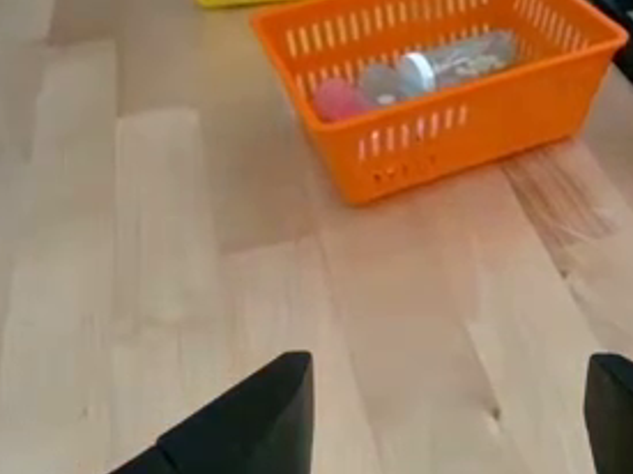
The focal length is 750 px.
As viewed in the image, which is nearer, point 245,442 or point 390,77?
point 245,442

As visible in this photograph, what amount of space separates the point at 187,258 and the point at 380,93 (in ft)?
0.448

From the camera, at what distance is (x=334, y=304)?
35.0 centimetres

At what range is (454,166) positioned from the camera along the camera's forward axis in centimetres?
37.4

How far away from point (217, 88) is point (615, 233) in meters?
0.274

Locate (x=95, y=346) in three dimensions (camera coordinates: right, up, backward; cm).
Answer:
(-9.8, -4.9, -33.9)

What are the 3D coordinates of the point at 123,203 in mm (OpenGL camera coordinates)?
(-105, 18, -417)

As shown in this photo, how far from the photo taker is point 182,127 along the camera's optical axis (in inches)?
18.34

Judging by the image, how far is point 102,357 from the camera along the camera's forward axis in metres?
0.334

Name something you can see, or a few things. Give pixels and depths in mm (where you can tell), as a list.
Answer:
- white stick (426, 65): 401 mm
- red packet (339, 100)

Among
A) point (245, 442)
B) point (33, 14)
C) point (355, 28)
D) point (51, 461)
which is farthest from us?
point (33, 14)

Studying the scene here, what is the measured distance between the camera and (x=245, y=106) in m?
0.479

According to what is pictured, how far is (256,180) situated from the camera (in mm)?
423

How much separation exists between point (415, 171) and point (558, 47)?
3.98 inches

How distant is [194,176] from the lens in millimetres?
430

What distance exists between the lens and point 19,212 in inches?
16.32

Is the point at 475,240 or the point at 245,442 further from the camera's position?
the point at 475,240

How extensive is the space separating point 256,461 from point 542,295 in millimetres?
280
